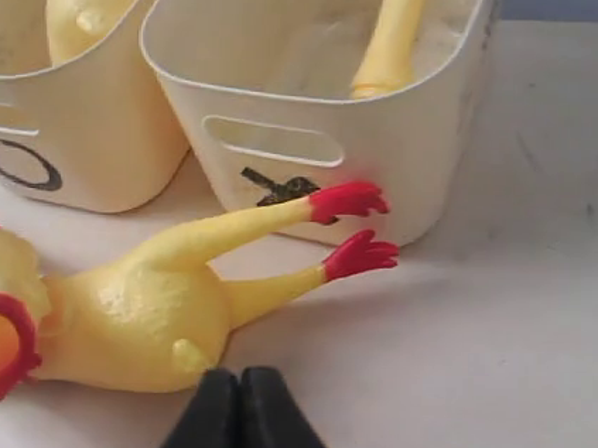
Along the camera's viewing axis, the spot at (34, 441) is 40 cm out.
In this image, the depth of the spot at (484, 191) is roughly 46 cm.
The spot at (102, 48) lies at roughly 39 cm from the camera.
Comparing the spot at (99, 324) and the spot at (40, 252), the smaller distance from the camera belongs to the spot at (99, 324).
